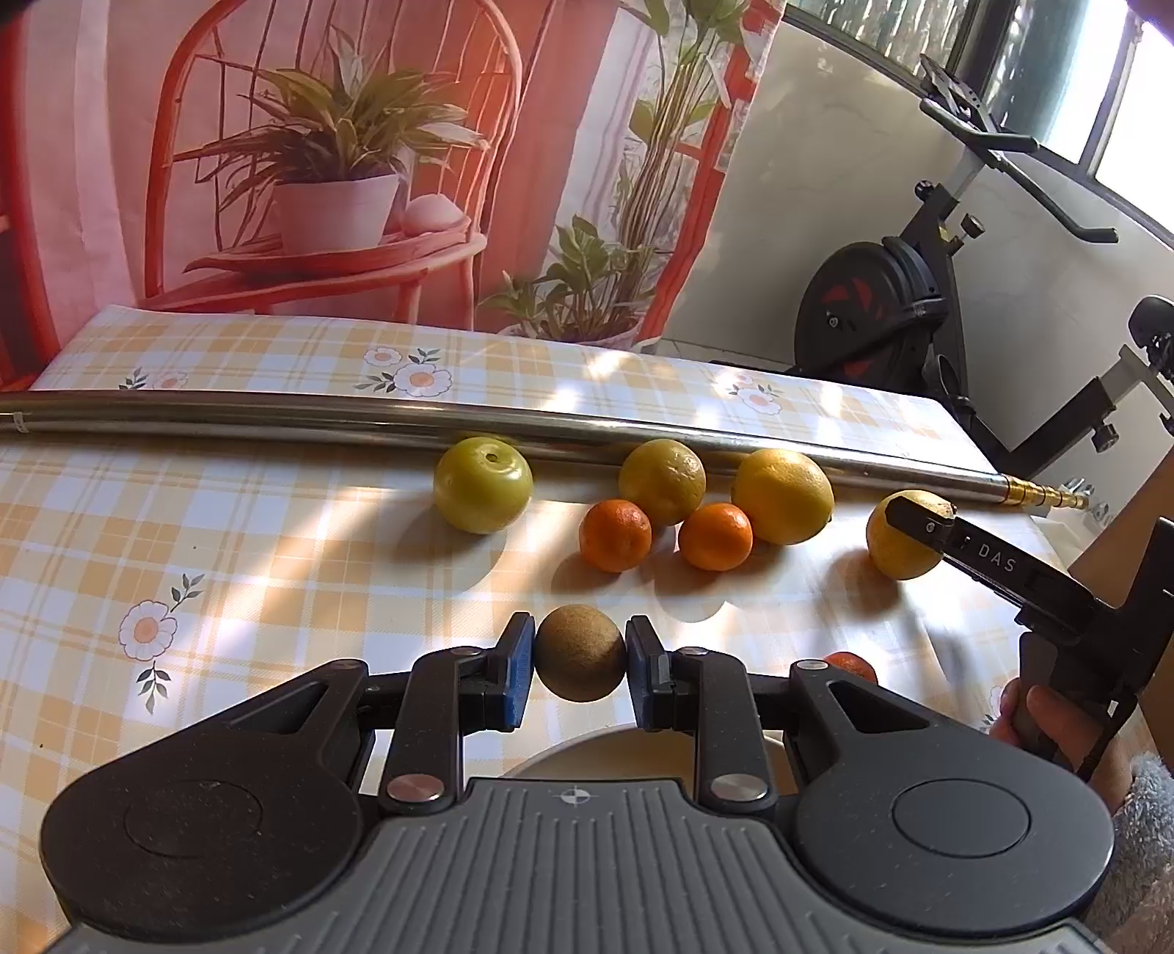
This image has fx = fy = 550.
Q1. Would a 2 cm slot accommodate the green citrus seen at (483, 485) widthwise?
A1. no

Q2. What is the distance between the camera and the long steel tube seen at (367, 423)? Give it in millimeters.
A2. 273 mm

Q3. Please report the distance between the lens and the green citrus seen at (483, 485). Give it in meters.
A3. 0.242 m

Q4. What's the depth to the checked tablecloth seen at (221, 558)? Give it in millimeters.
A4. 217 mm

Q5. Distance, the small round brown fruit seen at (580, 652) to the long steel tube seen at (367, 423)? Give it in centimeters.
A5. 19.3 cm

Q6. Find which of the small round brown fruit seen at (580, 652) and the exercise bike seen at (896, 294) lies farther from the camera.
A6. the exercise bike

